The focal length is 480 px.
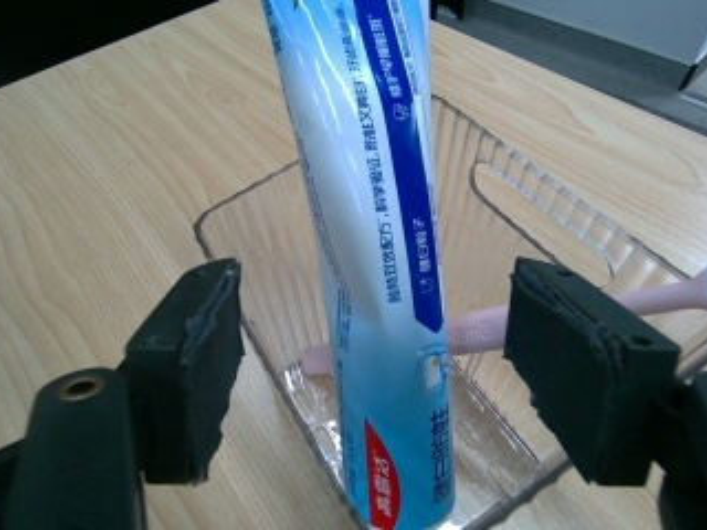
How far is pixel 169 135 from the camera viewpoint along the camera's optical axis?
34.4cm

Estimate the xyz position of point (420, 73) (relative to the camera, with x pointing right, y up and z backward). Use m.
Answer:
(0.018, 0.052, -0.131)

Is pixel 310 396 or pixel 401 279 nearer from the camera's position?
pixel 401 279

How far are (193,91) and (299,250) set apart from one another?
0.264 metres

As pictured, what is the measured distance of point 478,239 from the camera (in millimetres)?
162

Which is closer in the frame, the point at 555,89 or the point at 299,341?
the point at 299,341

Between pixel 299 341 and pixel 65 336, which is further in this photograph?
pixel 65 336

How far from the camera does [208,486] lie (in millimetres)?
195

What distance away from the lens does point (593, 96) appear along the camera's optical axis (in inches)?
13.76

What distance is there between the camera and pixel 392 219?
0.425 ft

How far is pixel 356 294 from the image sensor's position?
0.455ft

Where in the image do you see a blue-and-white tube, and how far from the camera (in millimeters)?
[367, 246], 131 millimeters

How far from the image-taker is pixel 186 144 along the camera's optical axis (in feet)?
1.105

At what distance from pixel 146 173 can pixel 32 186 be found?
0.080m

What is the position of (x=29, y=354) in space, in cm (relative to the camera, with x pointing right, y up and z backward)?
(-16.5, -4.6, -23.6)

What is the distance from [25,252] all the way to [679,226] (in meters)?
0.378

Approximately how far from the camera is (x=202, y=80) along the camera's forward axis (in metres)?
0.388

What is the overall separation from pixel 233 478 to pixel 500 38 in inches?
66.23

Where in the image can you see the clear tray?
(575, 221)

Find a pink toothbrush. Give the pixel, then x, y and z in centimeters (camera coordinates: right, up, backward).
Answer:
[705,290], at (7.5, -0.5, -10.4)
